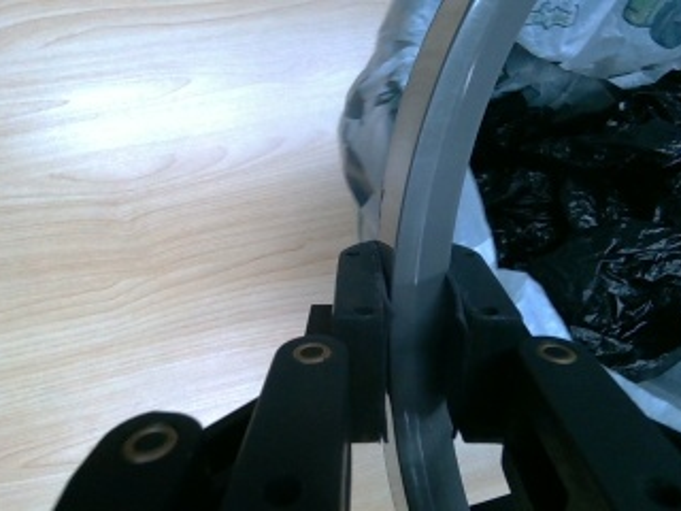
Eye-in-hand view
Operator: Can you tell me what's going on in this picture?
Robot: A black gripper is holding a curved grey object above a light wood-grain surface, with plastic bags off to one side.
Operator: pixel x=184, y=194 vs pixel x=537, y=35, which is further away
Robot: pixel x=184, y=194
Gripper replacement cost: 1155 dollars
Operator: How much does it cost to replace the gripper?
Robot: 1155 dollars
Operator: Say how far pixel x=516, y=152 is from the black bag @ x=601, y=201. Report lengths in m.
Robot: 0.062 m
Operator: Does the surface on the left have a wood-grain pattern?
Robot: Yes, it has a light wood-grain pattern.
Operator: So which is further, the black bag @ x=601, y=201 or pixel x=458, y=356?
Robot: the black bag @ x=601, y=201
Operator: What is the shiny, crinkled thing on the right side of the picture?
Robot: It looks like a black plastic bag.
